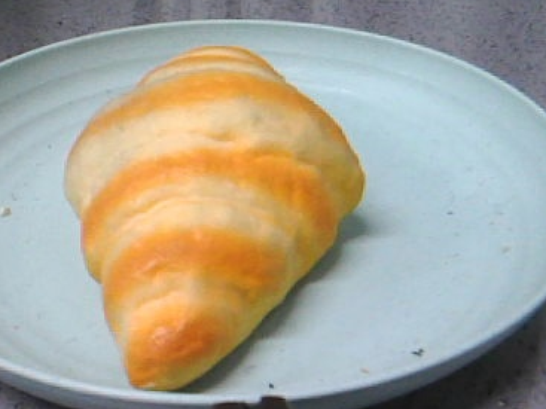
Teleop here, how wide is the bread so I can set the jaws, in m? Use a full sentence.
The width across the bread works out to 0.077 m.
I need to know which is nearer the camera, the bread or the plate. Use a full sentence.
Of the bread and the plate, nearest the camera position is the bread.
